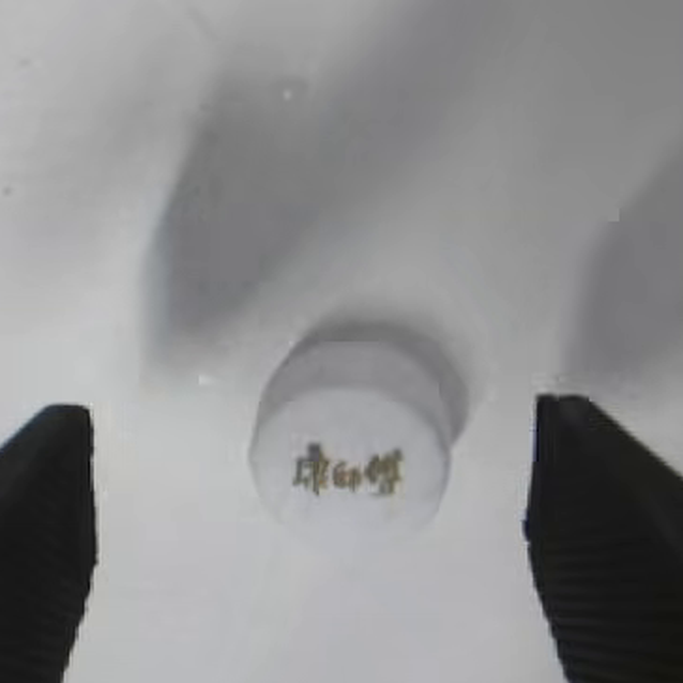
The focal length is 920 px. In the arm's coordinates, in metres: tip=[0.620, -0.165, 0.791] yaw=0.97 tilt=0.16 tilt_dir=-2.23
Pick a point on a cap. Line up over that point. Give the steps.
Cap: pixel (351, 455)
Going straight down, the gripper lands at: (322, 437)
Error right in the image: about 0.004 m
Error up in the image: about -0.003 m
Image right, in the arm's axes = (cos(yaw), sin(yaw)) = (cos(0.97), sin(0.97)) = (0.565, 0.825)
Image up, in the arm's axes = (-sin(yaw), cos(yaw)) = (-0.825, 0.565)
Move = error right * image right + error up * image up = 0.004 * (0.565, 0.825) + (-0.003) * (-0.825, 0.565) = (0.005, 0.002) m
Target = tip + move = (0.620, -0.165) + (0.005, 0.002) = (0.625, -0.163) m
Distance to move = sqrt(0.005^2 + 0.002^2) = 0.005 m
Lined up before moving (within 0.02 m)? 0.005 < 0.02, so yes
